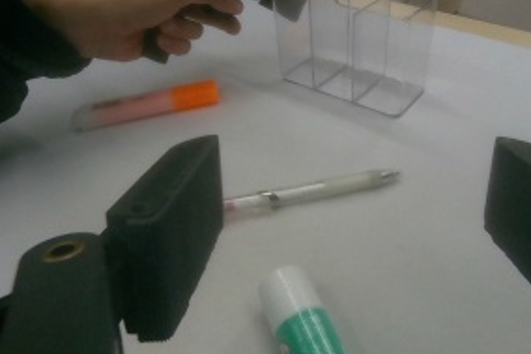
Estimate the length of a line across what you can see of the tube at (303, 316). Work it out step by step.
True size ~ 2.7 cm
Opposite edges: (269, 331), (324, 307)
Size in pixels = sqrt((324 - 269)**2 + (331 - 307)**2) = 60 px
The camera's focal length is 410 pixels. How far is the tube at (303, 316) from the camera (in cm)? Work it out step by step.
Distance from the camera = focal length * true size / size in pixels = 410 * 2.7 / 60 = 18.4 cm
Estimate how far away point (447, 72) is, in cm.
39.4
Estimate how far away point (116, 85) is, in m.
0.39
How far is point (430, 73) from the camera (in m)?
0.39
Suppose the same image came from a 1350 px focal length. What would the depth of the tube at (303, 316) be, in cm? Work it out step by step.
Distance from the camera = focal length * true size / size in pixels = 1350 * 2.7 / 60 = 60.8 cm
